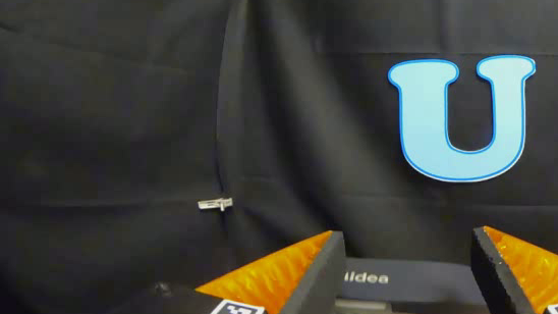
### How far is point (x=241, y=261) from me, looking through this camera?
101.8 centimeters

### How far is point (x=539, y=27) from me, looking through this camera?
45.8 centimeters

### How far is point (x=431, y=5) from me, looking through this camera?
59.6 centimeters

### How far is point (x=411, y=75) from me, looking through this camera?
65.2 centimeters

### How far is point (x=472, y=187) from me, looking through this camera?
60.9 centimeters

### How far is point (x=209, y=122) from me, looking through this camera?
92.5 centimeters

